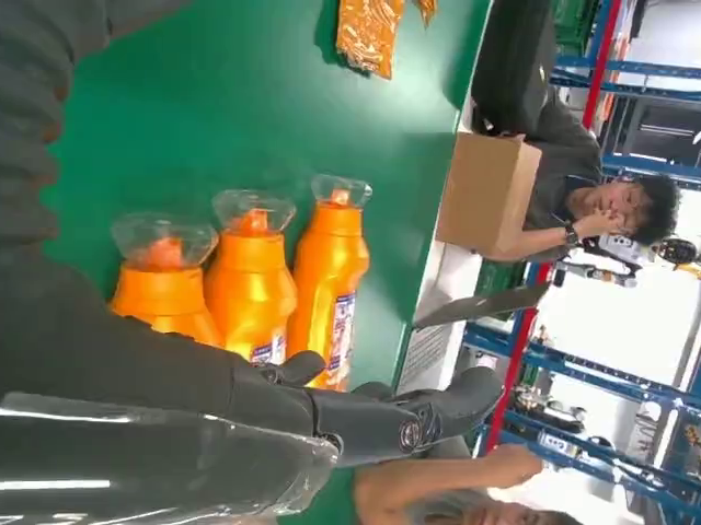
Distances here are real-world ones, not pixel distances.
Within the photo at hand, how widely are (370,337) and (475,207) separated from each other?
32.7 centimetres

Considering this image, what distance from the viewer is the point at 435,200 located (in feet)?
2.805

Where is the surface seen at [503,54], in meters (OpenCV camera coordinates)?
(0.286, -0.390, 0.866)

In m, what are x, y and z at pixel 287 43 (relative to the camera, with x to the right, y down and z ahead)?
(-0.053, -0.188, 0.408)

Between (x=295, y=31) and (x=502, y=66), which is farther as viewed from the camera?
(x=502, y=66)

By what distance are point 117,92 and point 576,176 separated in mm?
1464

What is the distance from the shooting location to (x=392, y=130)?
0.638 m

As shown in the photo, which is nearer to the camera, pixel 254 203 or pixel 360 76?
pixel 254 203

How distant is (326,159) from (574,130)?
1.204m

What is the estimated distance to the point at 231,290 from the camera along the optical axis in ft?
1.195

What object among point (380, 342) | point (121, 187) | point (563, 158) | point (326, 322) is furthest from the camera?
point (563, 158)

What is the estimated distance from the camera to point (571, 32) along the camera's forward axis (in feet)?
8.963

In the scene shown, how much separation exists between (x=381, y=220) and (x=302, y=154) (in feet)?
0.756

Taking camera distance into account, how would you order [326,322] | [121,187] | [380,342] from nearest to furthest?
[121,187] < [326,322] < [380,342]

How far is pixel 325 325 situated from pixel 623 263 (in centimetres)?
356.9

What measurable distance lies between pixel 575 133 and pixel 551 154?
3.69 inches

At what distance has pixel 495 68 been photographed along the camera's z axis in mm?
877

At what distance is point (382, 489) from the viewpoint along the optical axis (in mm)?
889

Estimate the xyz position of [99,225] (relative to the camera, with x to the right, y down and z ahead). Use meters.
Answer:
(-0.151, -0.022, 0.295)

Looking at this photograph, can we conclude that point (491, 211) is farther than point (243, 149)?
Yes

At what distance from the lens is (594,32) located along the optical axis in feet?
9.003

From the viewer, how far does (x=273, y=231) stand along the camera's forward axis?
377 millimetres

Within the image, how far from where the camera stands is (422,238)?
850mm
